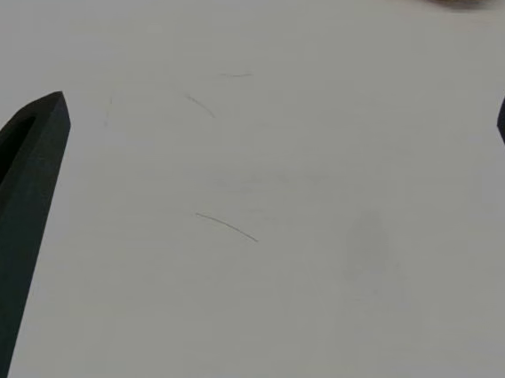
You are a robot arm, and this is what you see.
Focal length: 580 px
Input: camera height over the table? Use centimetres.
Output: Approx. 19.7 centimetres
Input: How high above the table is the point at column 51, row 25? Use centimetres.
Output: Approx. 0.0 centimetres
